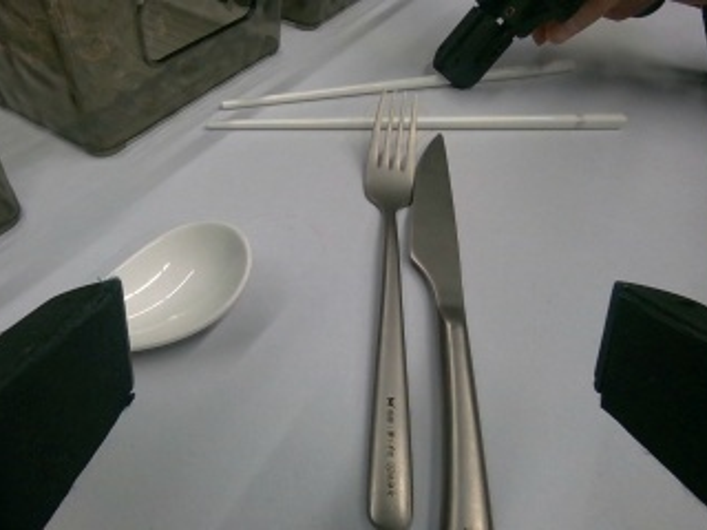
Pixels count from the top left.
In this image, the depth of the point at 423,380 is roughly 6.5 inches.
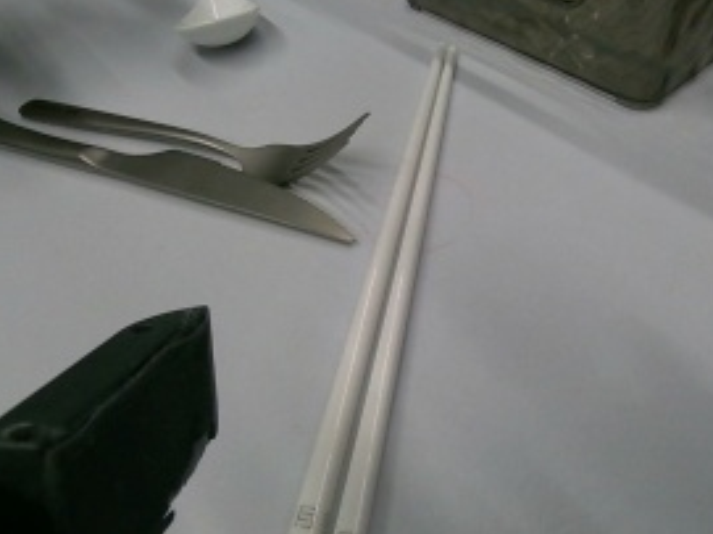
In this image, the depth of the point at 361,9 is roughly 12.0 inches.
